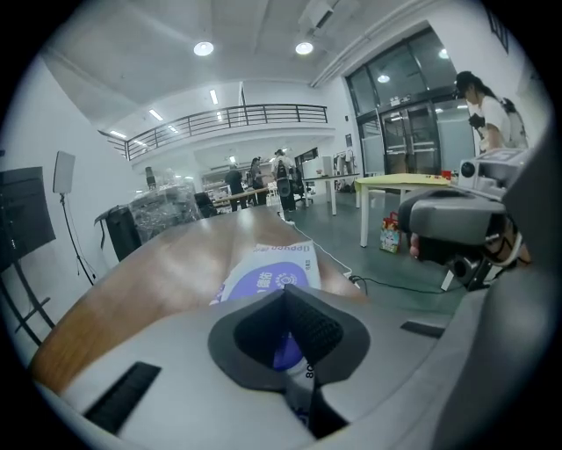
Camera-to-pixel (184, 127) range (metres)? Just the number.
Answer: 3.20
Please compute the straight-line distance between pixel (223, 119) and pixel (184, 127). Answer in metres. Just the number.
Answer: 1.33
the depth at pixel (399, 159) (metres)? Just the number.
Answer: 2.87
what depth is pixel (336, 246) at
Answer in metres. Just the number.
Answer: 1.48
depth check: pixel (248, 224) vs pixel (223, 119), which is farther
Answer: pixel (223, 119)
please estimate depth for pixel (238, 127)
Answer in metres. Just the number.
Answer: 3.43
